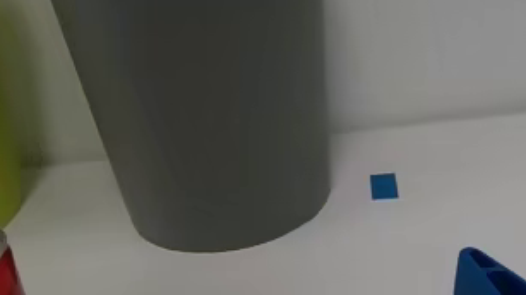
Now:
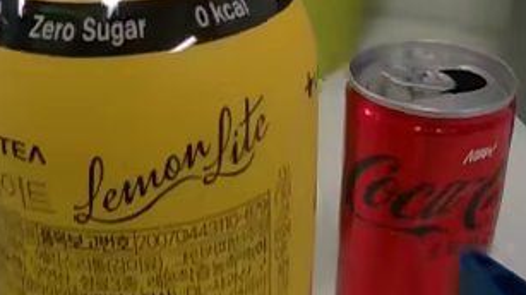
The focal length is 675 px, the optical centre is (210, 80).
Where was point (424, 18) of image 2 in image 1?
[82, 158]
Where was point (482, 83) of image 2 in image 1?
out of view
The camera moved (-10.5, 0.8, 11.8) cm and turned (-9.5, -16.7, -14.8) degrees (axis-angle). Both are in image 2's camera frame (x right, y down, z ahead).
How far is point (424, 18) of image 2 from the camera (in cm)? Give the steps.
Match in image 1: (82, 158)
Lens distortion: small
Corrected for the turn = (82, 158) rotated by (9.5, 16.7, 14.8) degrees = (278, 36)
Disparity in x = 278 - 424 = -146 px
Pixels from centre = 278 - 210 = 68 px
Depth = (focal length * move right - pixels from centre * move ahead) / disparity = (675 * (-10.5) - 68 * 11.8) / (-146) = (-7087.5 - 802.4) / (-146) = -7889.9 / (-146) = 54.0 cm
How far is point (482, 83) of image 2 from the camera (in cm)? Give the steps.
Match in image 1: out of view, so can't triangulate
Depth by eye ≈ 21.2 cm
